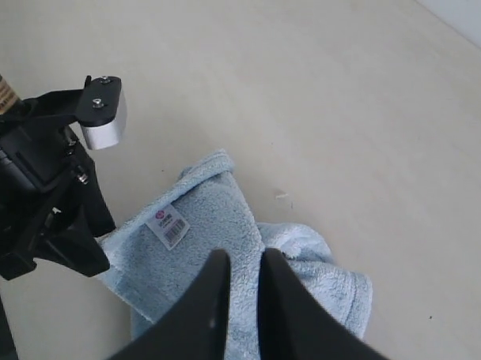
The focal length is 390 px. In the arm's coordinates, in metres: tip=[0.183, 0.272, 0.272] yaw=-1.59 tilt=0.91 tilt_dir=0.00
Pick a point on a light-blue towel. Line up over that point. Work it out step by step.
Light-blue towel: at (210, 229)
Going straight down, the gripper lands at: (248, 358)
Error right in the picture ≈ -0.034 m
Error up in the picture ≈ 0.104 m
Picture right, in the arm's axes = (cos(yaw), sin(yaw)) = (cos(-1.59), sin(-1.59)) = (-0.019, -1.000)
Picture up, in the arm's axes = (-sin(yaw), cos(yaw)) = (1.000, -0.019)
Move = error right * picture right + error up * picture up = -0.034 * (-0.019, -1.000) + 0.104 * (1.000, -0.019) = (0.105, 0.032) m
Target = tip + move = (0.183, 0.272) + (0.105, 0.032) = (0.288, 0.304) m
Distance to move = sqrt(0.105^2 + 0.032^2) = 0.110 m
Lined up before the move (within 0.02 m)? 0.110 >= 0.02, so no
